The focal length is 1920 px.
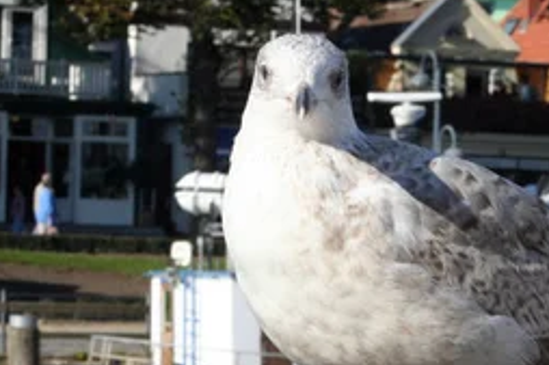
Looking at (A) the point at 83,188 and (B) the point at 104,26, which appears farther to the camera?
(A) the point at 83,188

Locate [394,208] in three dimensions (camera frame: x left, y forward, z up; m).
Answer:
(-0.28, 4.46, -0.06)

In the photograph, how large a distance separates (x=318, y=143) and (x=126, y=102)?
48437 millimetres

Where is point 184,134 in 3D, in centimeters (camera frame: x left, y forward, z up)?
(218, 4713, 116)

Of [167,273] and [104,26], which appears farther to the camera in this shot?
[104,26]

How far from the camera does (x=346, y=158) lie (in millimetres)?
4449

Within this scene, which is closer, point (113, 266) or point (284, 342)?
point (284, 342)

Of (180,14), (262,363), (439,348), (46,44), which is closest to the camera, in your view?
(439,348)

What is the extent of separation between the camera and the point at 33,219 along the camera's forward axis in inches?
2012

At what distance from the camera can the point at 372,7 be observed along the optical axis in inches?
1685

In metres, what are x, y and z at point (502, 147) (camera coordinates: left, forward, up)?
(-6.55, 55.02, 1.00)

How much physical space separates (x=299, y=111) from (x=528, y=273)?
895 millimetres

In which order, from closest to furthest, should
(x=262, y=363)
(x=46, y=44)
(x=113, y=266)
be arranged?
(x=262, y=363)
(x=113, y=266)
(x=46, y=44)

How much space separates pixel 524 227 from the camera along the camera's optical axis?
4.87 meters

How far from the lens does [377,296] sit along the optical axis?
446cm

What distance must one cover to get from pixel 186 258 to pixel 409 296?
17.4 metres

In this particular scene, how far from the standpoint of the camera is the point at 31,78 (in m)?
52.4

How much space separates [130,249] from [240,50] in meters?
5.77

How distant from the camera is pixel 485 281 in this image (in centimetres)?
472

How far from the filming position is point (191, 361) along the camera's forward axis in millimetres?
22349

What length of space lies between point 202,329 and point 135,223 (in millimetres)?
29380

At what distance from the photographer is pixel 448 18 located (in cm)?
6160

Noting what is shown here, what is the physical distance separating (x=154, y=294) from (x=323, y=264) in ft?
63.6
